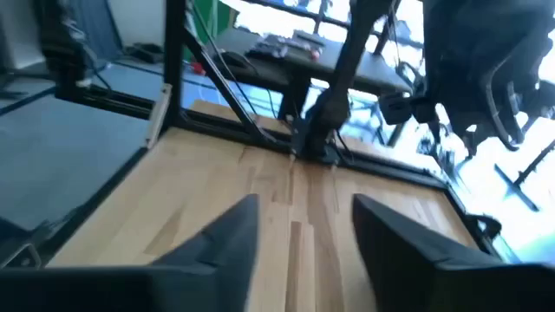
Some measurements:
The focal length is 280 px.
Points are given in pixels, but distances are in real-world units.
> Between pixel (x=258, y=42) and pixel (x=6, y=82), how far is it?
7.6 ft
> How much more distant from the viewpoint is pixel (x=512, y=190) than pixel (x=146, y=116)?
6.7 ft
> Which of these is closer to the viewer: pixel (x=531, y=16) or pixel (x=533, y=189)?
pixel (x=531, y=16)
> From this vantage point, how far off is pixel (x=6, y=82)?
7.3 ft
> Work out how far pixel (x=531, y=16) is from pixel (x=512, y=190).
10.7 ft
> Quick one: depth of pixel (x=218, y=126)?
2.3 ft
